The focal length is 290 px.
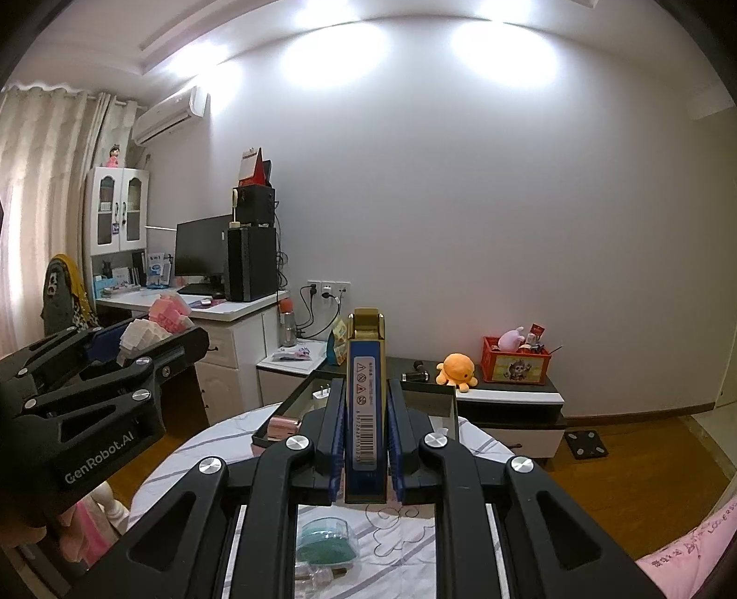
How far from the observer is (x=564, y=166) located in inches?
45.03

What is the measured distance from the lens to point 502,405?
1071 mm

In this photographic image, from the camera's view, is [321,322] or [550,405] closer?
[550,405]

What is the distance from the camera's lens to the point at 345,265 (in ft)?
4.933

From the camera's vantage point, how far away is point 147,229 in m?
1.851

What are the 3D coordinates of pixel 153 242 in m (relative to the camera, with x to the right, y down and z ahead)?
(-1.764, -0.497, 1.847)

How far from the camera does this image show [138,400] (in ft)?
0.228

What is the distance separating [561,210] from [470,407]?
109.4 cm

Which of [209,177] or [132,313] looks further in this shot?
[209,177]

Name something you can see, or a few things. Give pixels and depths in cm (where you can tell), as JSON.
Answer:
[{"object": "black glass-sided tray", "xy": [439, 397]}, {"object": "white striped cloth", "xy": [221, 435], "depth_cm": 39.0}]

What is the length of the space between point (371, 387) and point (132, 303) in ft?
5.994

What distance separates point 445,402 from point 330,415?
0.454m

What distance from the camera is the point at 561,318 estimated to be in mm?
1290

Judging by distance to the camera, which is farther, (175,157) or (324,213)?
(175,157)

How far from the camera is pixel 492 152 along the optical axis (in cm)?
122.9

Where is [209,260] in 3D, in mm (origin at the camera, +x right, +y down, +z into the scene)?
(-941, -244, 1502)

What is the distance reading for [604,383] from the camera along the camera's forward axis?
4.146 ft

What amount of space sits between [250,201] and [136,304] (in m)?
0.904
